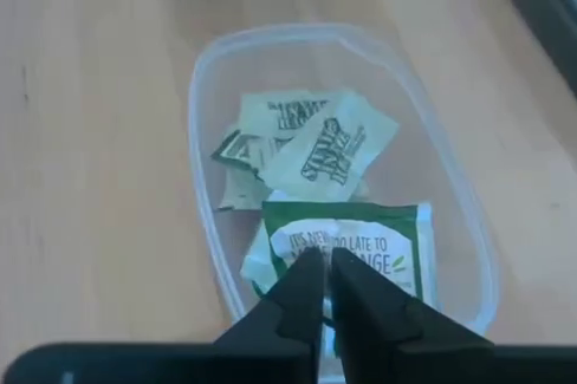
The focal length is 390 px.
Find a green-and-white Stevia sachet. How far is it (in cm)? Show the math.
Location: (316, 169)
Edges: (302, 127), (360, 179)
Span in the image = √((360 − 302)² + (179 − 127)²) = 78 px
True span ≈ 3.3 cm
Distance = focal length × true span / span in the image = 390 × 3.3 / 78 = 16.5 cm
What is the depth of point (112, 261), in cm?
16.6
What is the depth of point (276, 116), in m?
0.169
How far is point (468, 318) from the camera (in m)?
0.176
